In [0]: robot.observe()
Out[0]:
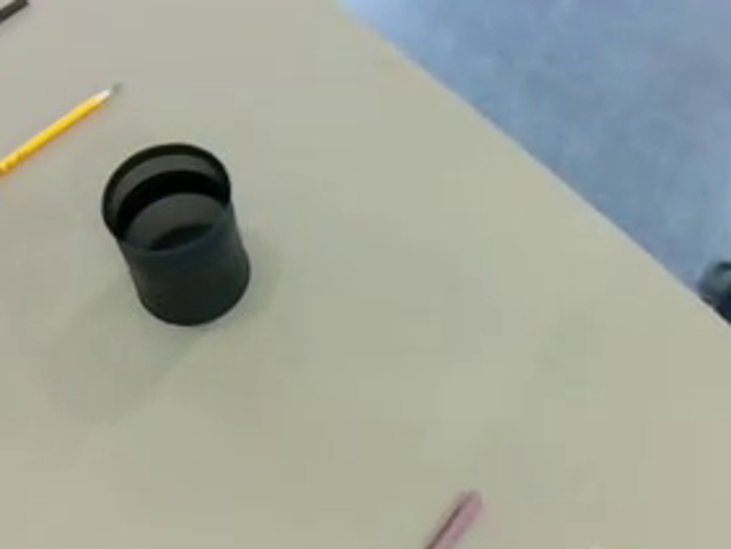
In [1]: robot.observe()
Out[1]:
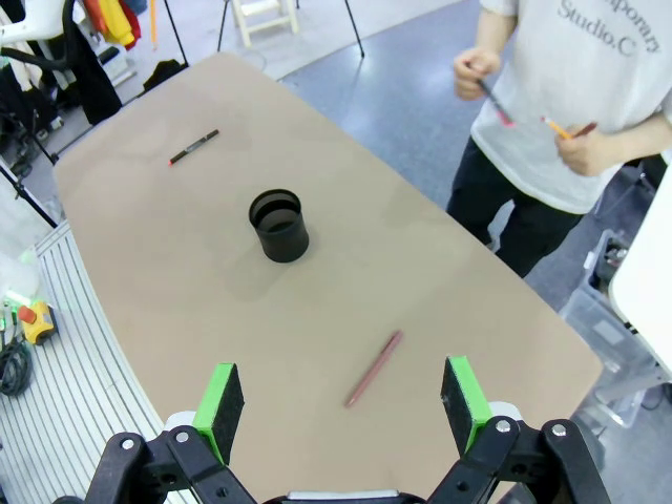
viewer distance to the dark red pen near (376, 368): 546 millimetres
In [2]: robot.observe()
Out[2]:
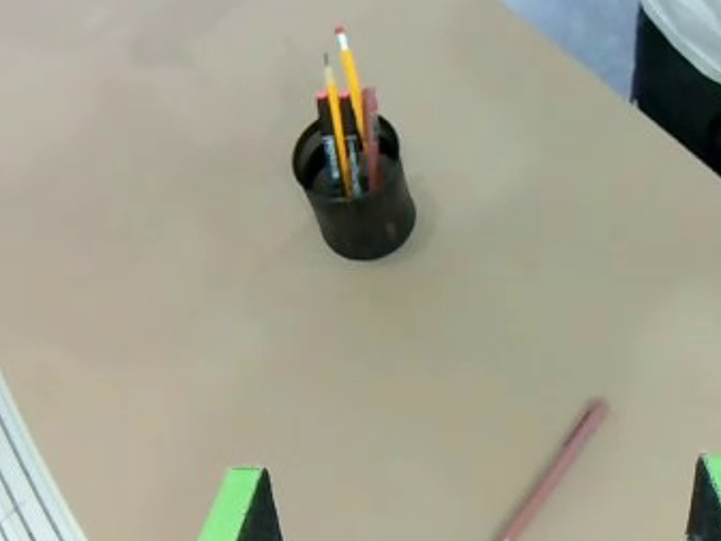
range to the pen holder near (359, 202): 567 millimetres
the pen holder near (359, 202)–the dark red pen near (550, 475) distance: 241 millimetres
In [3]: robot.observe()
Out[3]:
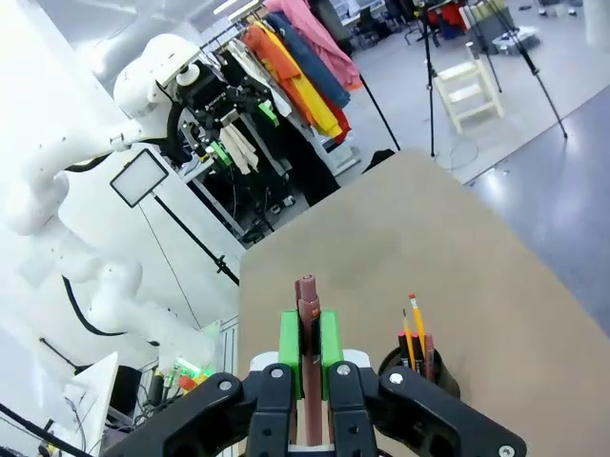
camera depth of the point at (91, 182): 1524 millimetres
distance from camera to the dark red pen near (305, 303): 139 millimetres
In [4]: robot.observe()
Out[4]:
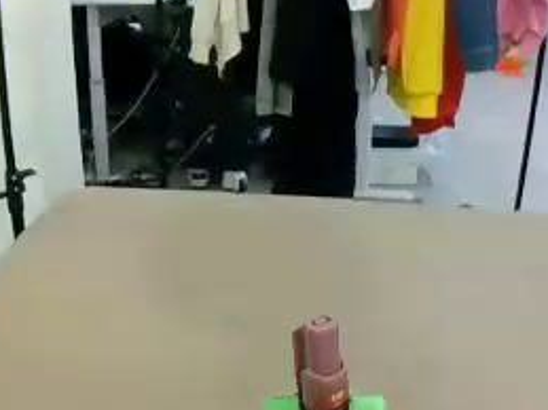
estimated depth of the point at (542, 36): 1827 millimetres
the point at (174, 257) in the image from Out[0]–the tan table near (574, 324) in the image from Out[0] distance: 270 millimetres
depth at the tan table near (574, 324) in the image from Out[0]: 630 millimetres
